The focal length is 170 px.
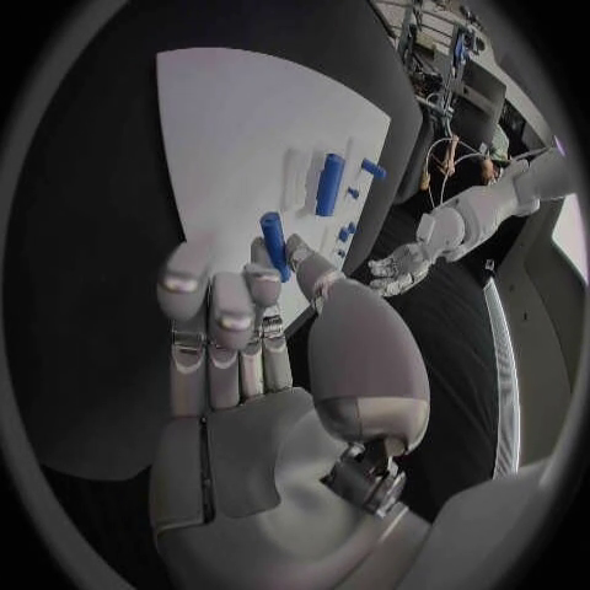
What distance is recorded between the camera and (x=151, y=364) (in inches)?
5.93

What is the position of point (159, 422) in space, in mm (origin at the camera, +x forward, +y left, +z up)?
(193, 225, -176)

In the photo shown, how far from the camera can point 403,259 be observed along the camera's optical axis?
1.159 feet

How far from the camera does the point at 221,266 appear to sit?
0.168 m

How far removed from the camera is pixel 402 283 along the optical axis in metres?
0.323

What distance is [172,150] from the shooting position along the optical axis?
3.09 inches

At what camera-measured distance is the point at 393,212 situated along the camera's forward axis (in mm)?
2042

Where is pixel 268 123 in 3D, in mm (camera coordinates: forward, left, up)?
(116, 21, 119)

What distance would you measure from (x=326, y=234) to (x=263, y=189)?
0.575 feet

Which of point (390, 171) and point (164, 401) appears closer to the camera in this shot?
point (164, 401)

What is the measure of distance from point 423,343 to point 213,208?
130.5 cm

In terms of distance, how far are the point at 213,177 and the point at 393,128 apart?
418 mm

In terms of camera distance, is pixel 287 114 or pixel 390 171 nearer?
pixel 287 114

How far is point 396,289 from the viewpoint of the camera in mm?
328

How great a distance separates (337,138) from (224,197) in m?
0.164

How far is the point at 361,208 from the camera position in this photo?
379 millimetres

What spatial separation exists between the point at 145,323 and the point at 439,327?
63.75 inches

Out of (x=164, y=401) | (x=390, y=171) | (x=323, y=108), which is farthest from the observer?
(x=390, y=171)

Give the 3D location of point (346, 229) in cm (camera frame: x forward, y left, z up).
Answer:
(32.3, -11.1, 10.5)

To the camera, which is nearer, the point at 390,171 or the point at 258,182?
the point at 258,182

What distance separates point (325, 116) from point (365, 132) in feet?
0.393

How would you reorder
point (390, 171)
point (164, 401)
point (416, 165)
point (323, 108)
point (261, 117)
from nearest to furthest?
point (261, 117) → point (323, 108) → point (164, 401) → point (390, 171) → point (416, 165)

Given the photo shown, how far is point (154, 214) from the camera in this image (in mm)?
97
